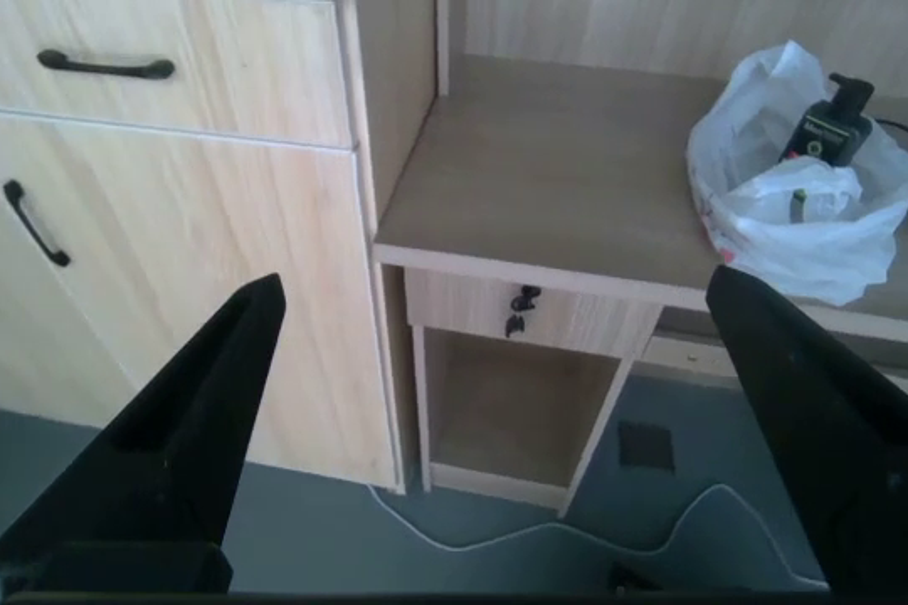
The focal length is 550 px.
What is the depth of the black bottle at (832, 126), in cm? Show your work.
Real size ≈ 6.1 cm
Edge pixels: (807, 109), (860, 145)
Apparent size = √((860 − 807)² + (145 − 109)²) = 64 px
Distance = focal length × real size ÷ apparent size = 550 × 6.1 ÷ 64 = 52.4 cm
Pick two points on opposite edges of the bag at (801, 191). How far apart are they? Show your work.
Real size ≈ 25.6 cm
Edge pixels: (715, 104), (885, 276)
Apparent size = √((885 − 715)² + (276 − 104)²) = 242 px
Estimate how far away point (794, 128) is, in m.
0.631
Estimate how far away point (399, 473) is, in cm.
92.9
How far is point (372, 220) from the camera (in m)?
0.551
